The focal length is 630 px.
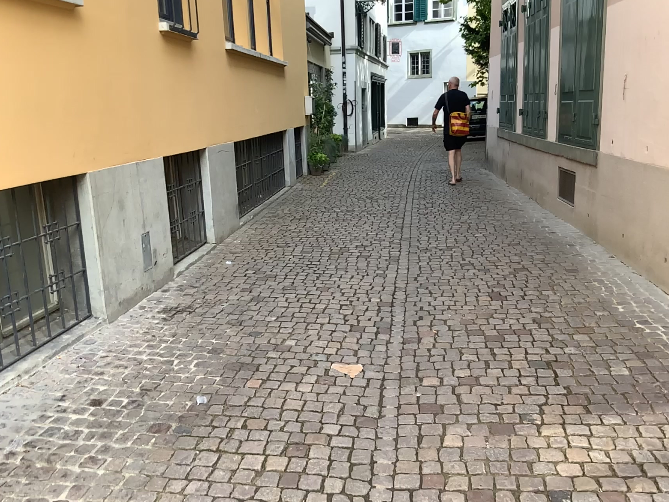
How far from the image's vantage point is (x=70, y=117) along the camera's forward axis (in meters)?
3.85

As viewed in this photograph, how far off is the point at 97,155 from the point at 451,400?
9.06ft

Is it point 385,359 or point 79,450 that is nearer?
point 79,450

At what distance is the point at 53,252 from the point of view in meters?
3.95

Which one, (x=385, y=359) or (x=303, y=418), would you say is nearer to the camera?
(x=303, y=418)

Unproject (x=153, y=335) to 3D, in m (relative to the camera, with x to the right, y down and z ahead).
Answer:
(-1.18, 0.55, 4.08)

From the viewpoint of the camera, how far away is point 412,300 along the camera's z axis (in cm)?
475

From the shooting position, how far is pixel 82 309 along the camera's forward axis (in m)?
4.26

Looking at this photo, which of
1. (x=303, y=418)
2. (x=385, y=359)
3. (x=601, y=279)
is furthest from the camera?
(x=601, y=279)

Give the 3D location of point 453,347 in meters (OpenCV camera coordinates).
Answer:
(0.73, 0.59, 3.83)

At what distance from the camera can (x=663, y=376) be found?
10.7ft

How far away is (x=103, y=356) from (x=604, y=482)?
2.78m

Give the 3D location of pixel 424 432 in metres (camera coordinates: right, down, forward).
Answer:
(0.41, 0.84, 2.90)

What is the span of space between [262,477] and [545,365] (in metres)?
1.75

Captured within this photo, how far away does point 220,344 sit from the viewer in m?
3.94

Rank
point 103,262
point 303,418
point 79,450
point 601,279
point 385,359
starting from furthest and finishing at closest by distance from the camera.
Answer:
point 601,279, point 103,262, point 385,359, point 303,418, point 79,450

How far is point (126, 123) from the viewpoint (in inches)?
179

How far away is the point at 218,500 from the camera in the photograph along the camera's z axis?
2424 millimetres

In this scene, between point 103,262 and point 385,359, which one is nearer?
point 385,359

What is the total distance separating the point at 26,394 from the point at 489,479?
2.36m

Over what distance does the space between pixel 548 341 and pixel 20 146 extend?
127 inches

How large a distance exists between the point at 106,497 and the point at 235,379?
1.10 m

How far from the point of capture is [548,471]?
8.29 ft
